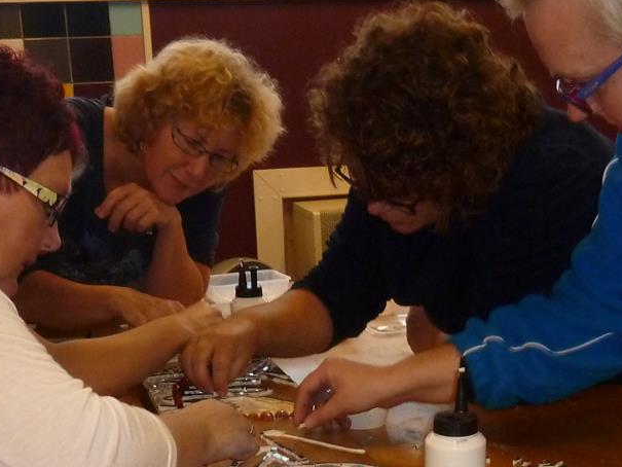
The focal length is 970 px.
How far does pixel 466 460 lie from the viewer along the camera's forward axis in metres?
1.11

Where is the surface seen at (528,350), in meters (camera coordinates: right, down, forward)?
(0.33, 0.18, 1.46)

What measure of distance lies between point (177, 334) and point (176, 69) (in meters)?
0.79

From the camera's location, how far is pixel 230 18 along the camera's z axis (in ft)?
10.9

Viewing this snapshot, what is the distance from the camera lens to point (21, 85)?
1121mm

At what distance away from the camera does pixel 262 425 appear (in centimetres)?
146

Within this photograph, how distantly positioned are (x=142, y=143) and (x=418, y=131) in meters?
0.92

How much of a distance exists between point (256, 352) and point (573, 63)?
2.78 ft

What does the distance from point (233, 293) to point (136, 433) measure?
1230 millimetres

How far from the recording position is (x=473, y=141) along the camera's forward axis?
1588 mm

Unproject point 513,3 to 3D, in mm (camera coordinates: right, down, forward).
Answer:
(242, -275, 1152)

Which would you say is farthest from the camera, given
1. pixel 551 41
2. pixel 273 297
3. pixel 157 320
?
pixel 273 297

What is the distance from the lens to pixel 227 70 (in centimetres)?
228

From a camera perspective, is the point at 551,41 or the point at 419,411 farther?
the point at 419,411

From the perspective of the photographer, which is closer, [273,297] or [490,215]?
[490,215]

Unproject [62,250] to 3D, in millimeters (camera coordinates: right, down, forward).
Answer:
(-574, 39, 2253)

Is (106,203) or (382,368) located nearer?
(382,368)

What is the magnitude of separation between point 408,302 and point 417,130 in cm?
43

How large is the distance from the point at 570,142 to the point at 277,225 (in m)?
1.90

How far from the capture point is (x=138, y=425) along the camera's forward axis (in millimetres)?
1034

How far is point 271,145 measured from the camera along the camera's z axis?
242 cm

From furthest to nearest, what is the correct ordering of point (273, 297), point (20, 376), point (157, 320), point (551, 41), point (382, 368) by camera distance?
point (273, 297) > point (157, 320) > point (382, 368) > point (551, 41) > point (20, 376)

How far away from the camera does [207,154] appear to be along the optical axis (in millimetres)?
2242
